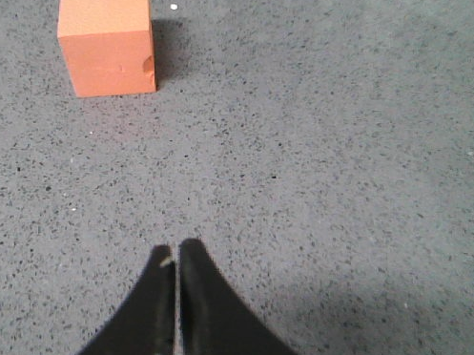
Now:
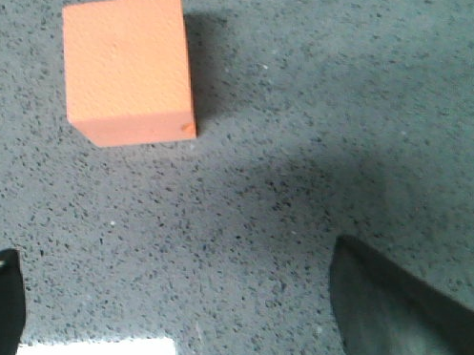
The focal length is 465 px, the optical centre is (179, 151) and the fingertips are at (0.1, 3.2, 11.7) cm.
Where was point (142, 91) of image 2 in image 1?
[113, 21]
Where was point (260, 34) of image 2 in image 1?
[207, 31]
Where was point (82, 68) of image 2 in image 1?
[72, 8]
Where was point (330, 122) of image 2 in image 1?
[259, 81]
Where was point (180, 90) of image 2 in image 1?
[141, 19]
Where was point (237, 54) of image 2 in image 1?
[190, 42]
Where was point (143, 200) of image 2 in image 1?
[109, 132]
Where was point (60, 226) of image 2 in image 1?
[37, 150]
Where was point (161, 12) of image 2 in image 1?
out of view
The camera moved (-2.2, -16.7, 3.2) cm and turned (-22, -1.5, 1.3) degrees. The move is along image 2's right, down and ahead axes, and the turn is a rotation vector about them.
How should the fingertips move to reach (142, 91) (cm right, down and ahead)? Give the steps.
In image 1: (113, 21)
Lens distortion: small
With the camera's turn undone = (113, 21) rotated by (22, 1.5, -1.3) degrees = (107, -204)
Parallax in y = -204 - 91 = -295 px
Pixels from centre = -204 - 151 = -355 px
Depth = (focal length · move down - pixels from centre · move ahead) / parallax = (465 · (-16.7) - (-355) · 3.2) / (-295) = (-7765.5 - (-1136)) / (-295) = -6629.5 / (-295) = 22.5 cm
Right of the camera = (x - centre x) · depth / focal length = (142 - 179) · 22.5 / 465 = -1.8 cm
Down from the camera = (y - centre y) · depth / focal length = (91 - 151) · 22.5 / 465 = -2.9 cm
Offset = (right, down, depth) - fingertips = (-1.8, -2.9, 22.5) - (0.1, 3.2, 11.7) = (-1.9, -6.1, 10.8) cm
Is that point where the fingertips would close? no
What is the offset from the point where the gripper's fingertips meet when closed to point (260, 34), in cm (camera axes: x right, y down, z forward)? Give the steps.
In image 1: (207, 31)
Lens distortion: small
With the camera's turn undone = (207, 31) rotated by (22, 1.5, -1.3) degrees = (221, -194)
Parallax in y = -194 - 34 = -228 px
Pixels from centre = -194 - 151 = -345 px
Depth = (focal length · move down - pixels from centre · move ahead) / parallax = (465 · (-16.7) - (-345) · 3.2) / (-228) = (-7765.5 - (-1104)) / (-228) = -6661.5 / (-228) = 29.2 cm
Right of the camera = (x - centre x) · depth / focal length = (260 - 179) · 29.2 / 465 = 5.1 cm
Down from the camera = (y - centre y) · depth / focal length = (34 - 151) · 29.2 / 465 = -7.3 cm
Offset = (right, down, depth) - fingertips = (5.1, -7.3, 29.2) - (0.1, 3.2, 11.7) = (5.0, -10.5, 17.5) cm
Is that point where the fingertips would close? no
